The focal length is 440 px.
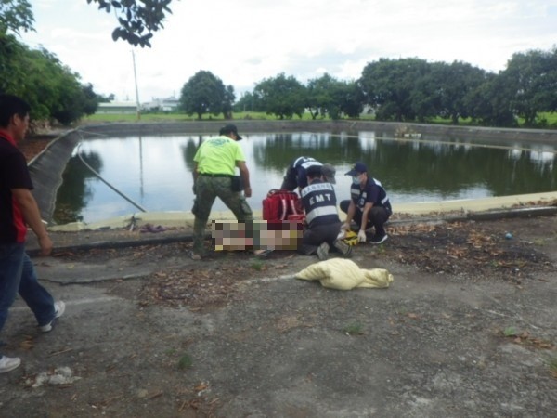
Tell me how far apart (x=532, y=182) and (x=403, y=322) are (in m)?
16.6

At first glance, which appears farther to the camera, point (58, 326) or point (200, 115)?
point (200, 115)

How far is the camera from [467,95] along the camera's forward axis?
47594mm

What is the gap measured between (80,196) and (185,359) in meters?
13.6

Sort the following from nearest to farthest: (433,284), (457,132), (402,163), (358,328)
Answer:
(358,328)
(433,284)
(402,163)
(457,132)

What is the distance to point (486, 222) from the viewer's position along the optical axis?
721 centimetres

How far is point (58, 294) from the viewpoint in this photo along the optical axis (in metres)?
4.34

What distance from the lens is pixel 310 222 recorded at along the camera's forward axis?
18.2 feet

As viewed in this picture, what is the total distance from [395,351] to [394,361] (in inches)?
5.8

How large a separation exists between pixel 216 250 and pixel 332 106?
65987 mm

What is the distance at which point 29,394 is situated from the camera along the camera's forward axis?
2.81m

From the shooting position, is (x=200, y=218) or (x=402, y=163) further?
(x=402, y=163)

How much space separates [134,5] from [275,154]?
2476 centimetres

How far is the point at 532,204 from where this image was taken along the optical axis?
8.32 meters

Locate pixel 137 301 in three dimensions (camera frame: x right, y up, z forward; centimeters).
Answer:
(-132, -87, 417)

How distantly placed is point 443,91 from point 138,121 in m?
38.0

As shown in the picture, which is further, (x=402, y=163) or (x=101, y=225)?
(x=402, y=163)

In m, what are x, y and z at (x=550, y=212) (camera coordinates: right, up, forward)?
(4.66, -0.06, 7.64)

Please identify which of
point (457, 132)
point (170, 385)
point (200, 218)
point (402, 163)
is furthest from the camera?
point (457, 132)

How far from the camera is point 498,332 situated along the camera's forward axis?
3656 millimetres

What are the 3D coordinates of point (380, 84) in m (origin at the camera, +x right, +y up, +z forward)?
(13.93, 17.11, 60.94)

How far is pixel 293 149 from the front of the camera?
33281mm

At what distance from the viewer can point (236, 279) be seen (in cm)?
475
